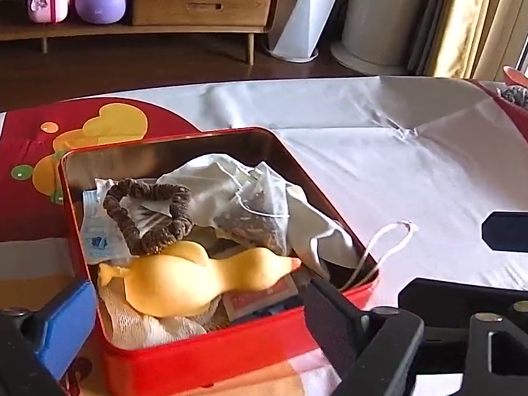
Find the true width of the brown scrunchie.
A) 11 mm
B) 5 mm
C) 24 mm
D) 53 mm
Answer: D
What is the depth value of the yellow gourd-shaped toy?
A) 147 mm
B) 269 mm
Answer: B
